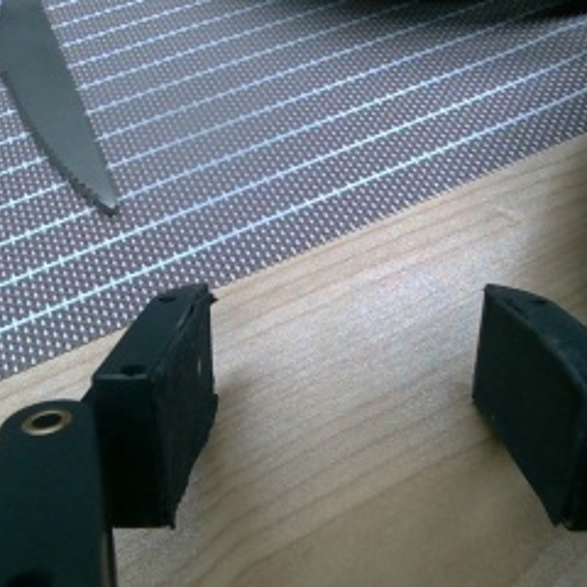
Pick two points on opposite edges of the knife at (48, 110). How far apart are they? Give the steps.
Actual size: about 1.7 cm
Opposite edges: (25, 121), (79, 98)
Apparent size = sqrt((79 - 25)^2 + (121 - 98)^2) = 59 px
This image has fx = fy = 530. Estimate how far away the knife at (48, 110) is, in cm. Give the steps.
Distance from the camera = focal length * actual size / apparent size = 530 * 1.7 / 59 = 15.3 cm
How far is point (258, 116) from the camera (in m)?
0.153
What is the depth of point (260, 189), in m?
0.138
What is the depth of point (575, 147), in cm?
14.0
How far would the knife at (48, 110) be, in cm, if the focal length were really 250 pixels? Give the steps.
Distance from the camera = focal length * actual size / apparent size = 250 * 1.7 / 59 = 7.2 cm
